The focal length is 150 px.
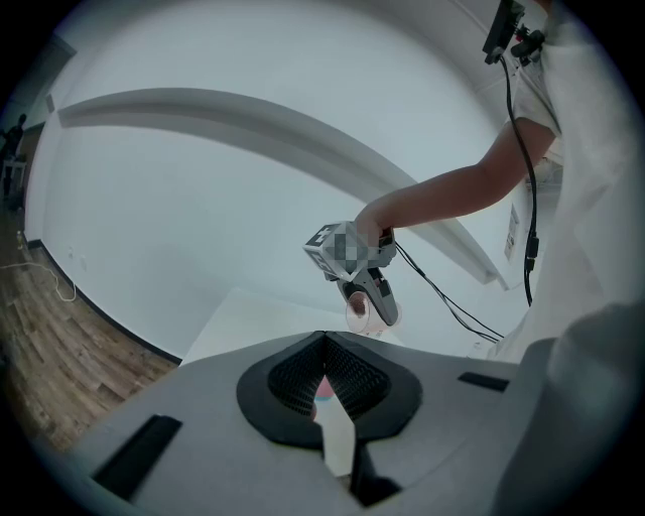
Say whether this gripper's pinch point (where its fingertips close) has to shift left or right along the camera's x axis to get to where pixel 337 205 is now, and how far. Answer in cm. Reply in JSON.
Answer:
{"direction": "right", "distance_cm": 5.4}

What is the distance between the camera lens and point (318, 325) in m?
0.570

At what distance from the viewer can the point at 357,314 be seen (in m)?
0.292

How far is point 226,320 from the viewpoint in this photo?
38.0 cm

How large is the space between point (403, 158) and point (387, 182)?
0.178 m

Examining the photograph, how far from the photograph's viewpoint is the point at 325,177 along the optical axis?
65.2cm

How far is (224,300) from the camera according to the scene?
0.463 meters

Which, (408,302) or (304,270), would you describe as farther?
(408,302)

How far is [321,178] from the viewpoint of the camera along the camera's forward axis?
0.650 metres

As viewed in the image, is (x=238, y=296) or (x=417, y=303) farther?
(x=417, y=303)

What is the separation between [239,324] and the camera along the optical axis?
0.397 meters

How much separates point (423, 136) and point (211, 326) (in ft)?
3.730

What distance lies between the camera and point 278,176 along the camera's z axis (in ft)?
1.990

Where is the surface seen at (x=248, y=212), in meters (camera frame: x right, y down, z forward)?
(-0.326, -0.203, 0.607)

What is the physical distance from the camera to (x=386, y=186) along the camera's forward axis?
72.7 centimetres

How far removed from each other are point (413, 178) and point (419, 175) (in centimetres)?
3.6

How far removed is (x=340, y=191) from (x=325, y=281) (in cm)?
43.8

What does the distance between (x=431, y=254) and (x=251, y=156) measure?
3.838ft

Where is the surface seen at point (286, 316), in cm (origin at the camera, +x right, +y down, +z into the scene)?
(-13.8, 21.6, 53.7)

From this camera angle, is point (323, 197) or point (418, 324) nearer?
point (323, 197)

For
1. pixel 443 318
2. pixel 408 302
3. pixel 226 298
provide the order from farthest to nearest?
pixel 443 318, pixel 408 302, pixel 226 298

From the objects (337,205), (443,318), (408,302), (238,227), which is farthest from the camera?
(443,318)

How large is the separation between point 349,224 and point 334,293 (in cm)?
60.0

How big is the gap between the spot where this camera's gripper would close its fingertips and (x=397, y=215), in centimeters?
23.0

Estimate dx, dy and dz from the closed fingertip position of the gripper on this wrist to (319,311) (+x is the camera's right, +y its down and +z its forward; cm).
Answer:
(-2.6, 19.0, 56.8)

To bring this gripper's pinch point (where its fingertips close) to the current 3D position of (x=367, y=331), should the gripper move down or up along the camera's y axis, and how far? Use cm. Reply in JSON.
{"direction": "down", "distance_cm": 8.0}

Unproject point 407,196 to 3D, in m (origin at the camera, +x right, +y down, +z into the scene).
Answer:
(0.146, -0.110, 0.237)
